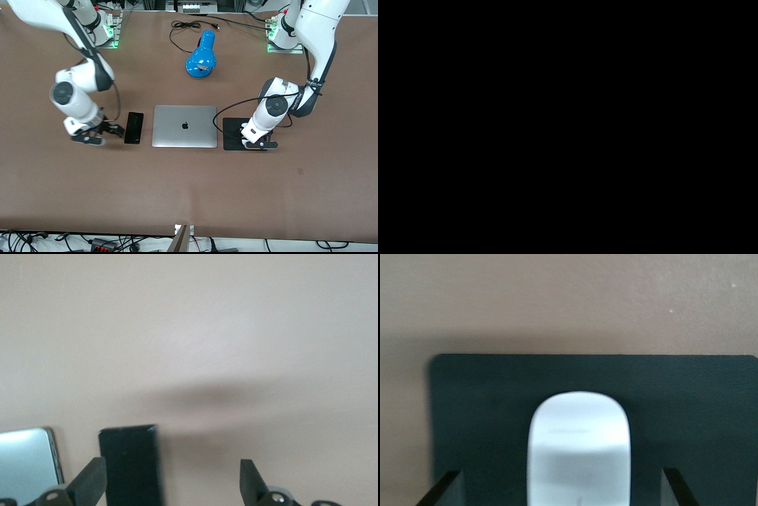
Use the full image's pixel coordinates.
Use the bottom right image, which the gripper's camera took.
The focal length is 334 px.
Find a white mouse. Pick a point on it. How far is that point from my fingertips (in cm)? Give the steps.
Where the fingertips would meet: at (564, 475), depth ≈ 16.4 cm
White mouse: at (579, 471), depth ≈ 19.6 cm
Ahead = object depth - fingertip depth = 19.6 - 16.4 = 3.2 cm
Right of the fingertips ≈ 0.7 cm
Down from the fingertips ≈ 0.9 cm
Distance = sqrt(ahead^2 + right^2 + down^2) = sqrt(3.2^2 + 0.7^2 + 0.9^2) = 3.4 cm
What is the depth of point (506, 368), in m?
0.205
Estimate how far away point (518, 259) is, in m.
0.197
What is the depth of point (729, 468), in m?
0.213
